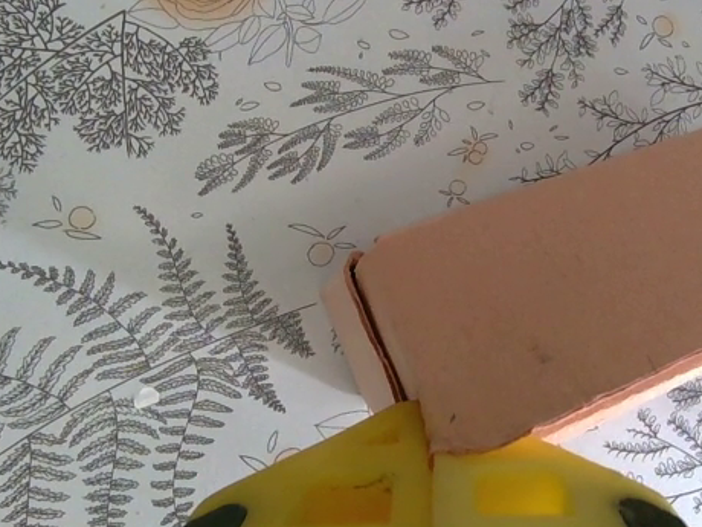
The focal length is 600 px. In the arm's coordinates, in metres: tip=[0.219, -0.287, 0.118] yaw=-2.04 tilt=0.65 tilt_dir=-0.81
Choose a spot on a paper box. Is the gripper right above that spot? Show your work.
Paper box: pixel (646, 263)
Going straight down, the gripper lands at: (353, 372)
Gap right in the image ≈ 0.041 m
Gap up in the image ≈ 0.028 m
Image right, in the arm's axes = (cos(yaw), sin(yaw)) = (cos(-2.04), sin(-2.04)) = (-0.452, -0.892)
Image up, in the arm's axes = (-sin(yaw), cos(yaw)) = (0.892, -0.452)
Move = gap right * image right + gap up * image up = 0.041 * (-0.452, -0.892) + 0.028 * (0.892, -0.452) = (0.006, -0.049) m
Goal = tip + move = (0.219, -0.287) + (0.006, -0.049) = (0.225, -0.336) m
Length of the move = sqrt(0.006^2 + (-0.049)^2) = 0.049 m
Lined up (within 0.02 m)? 0.049 >= 0.02, so no
